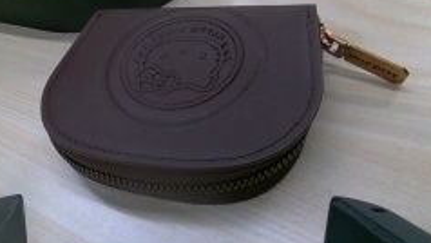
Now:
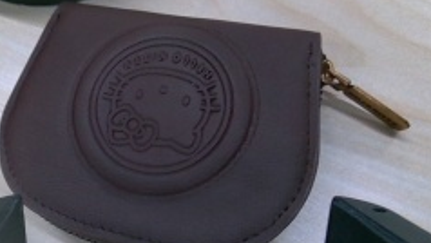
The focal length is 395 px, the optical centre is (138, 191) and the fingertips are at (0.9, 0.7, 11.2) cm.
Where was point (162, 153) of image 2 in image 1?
[182, 93]
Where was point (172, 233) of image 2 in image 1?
[191, 151]
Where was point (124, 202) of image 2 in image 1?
[147, 132]
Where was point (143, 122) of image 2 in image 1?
[166, 74]
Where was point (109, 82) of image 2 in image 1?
[138, 51]
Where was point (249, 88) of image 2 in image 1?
[256, 41]
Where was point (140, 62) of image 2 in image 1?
[164, 35]
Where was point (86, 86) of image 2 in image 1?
[117, 56]
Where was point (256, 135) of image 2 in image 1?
[264, 72]
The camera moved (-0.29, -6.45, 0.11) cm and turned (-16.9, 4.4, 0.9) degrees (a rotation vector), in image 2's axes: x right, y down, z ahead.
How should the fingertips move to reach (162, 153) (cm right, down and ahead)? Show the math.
Match in image 1: (182, 93)
Lens distortion: small
Corrected for the turn = (182, 93) rotated by (16.9, -4.4, -0.9) degrees = (152, -44)
Parallax in y = -44 - 153 = -197 px
Pixels from centre = -44 - 191 = -235 px
Depth = (focal length * move down - pixels from centre * move ahead) / parallax = (395 * (-6.45) - (-235) * 0.11) / (-197) = (-2547.75 - (-25.85)) / (-197) = -2521.9 / (-197) = 12.8 cm
Right of the camera = (x - centre x) * depth / focal length = (162 - 138) * 12.8 / 395 = 0.8 cm
Down from the camera = (y - centre y) * depth / focal length = (153 - 191) * 12.8 / 395 = -1.2 cm
Offset = (right, down, depth) - fingertips = (0.8, -1.2, 12.8) - (0.9, 0.7, 11.2) = (-0.1, -1.9, 1.6) cm
Would the fingertips close on that exact spot? no
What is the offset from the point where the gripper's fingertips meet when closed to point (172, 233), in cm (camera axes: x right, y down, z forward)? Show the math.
Match in image 1: (191, 151)
Lens distortion: small
Corrected for the turn = (191, 151) rotated by (16.9, -4.4, -0.9) degrees = (161, 26)
Parallax in y = 26 - 233 = -207 px
Pixels from centre = 26 - 191 = -165 px
Depth = (focal length * move down - pixels from centre * move ahead) / parallax = (395 * (-6.45) - (-165) * 0.11) / (-207) = (-2547.75 - (-18.15)) / (-207) = -2529.6 / (-207) = 12.2 cm
Right of the camera = (x - centre x) * depth / focal length = (172 - 138) * 12.2 / 395 = 1.1 cm
Down from the camera = (y - centre y) * depth / focal length = (233 - 191) * 12.2 / 395 = 1.3 cm
Offset = (right, down, depth) - fingertips = (1.1, 1.3, 12.2) - (0.9, 0.7, 11.2) = (0.2, 0.6, 1.0) cm
Would the fingertips close on that exact spot? maybe
